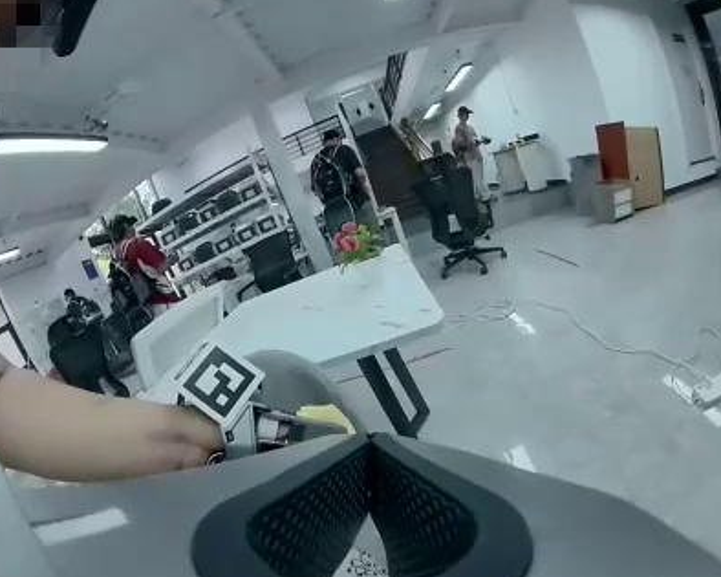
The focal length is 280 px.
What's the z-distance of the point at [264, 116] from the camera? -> 311.6 cm.
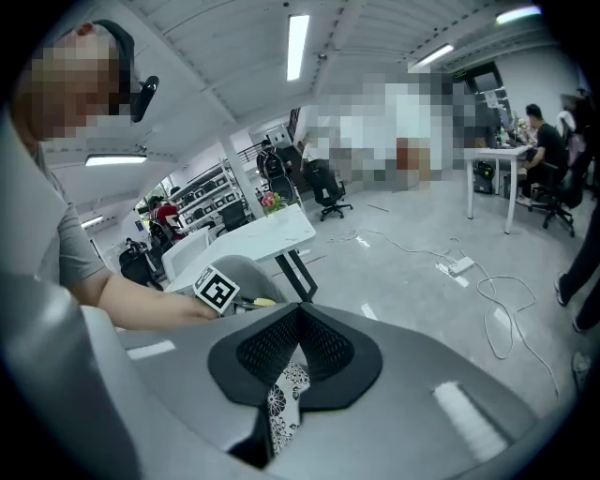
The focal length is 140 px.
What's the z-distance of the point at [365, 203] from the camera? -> 269.3 cm.
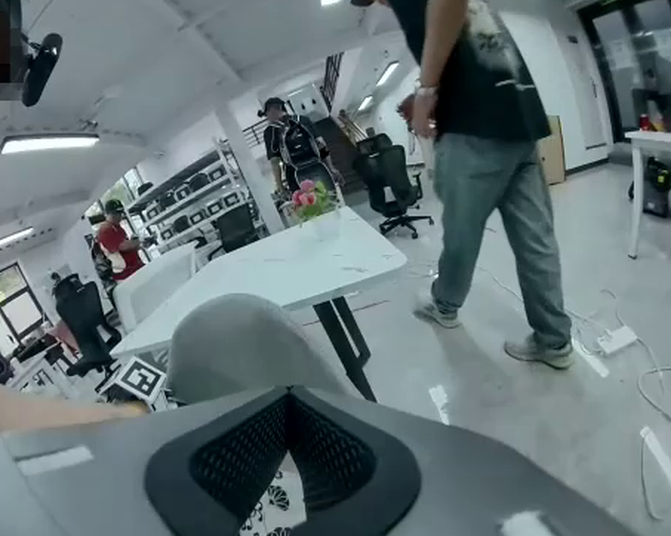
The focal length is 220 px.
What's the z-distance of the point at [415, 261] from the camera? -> 192.3 cm.
